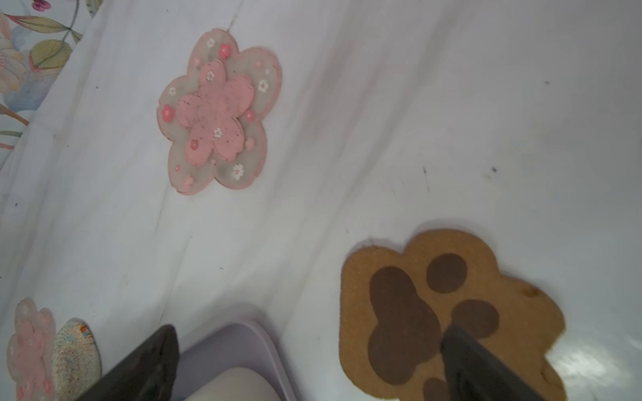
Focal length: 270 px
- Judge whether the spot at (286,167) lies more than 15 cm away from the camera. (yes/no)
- Yes.
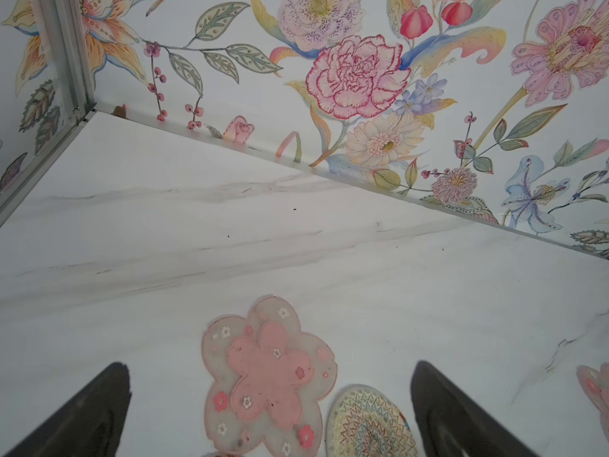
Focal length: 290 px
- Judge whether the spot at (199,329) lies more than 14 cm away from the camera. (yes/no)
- Yes.
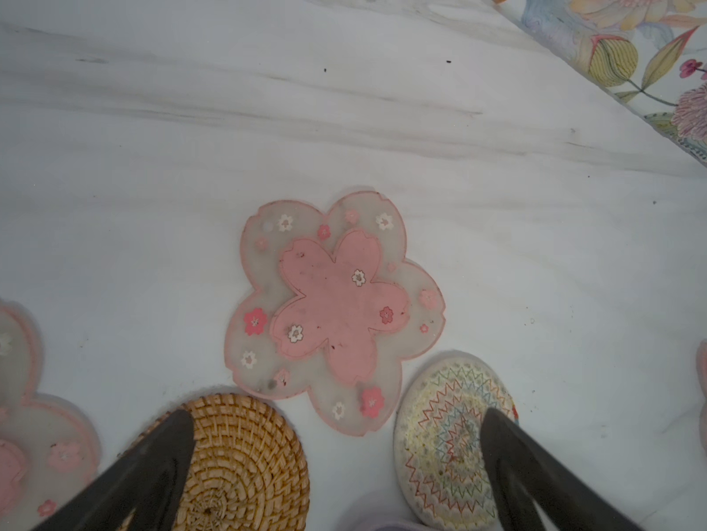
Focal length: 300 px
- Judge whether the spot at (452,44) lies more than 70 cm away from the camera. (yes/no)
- No.
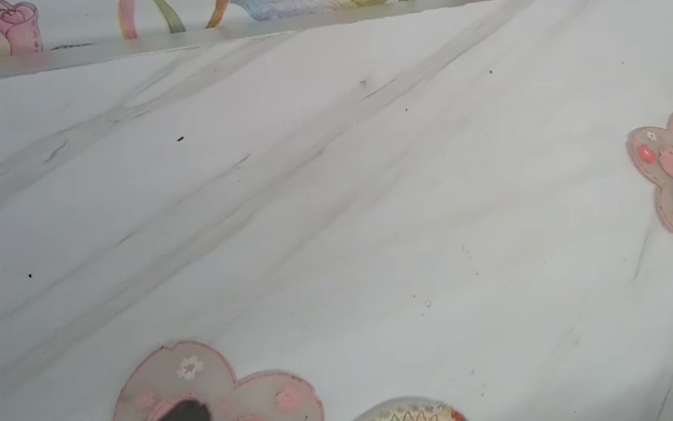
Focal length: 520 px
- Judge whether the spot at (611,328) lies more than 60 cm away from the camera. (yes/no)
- No.
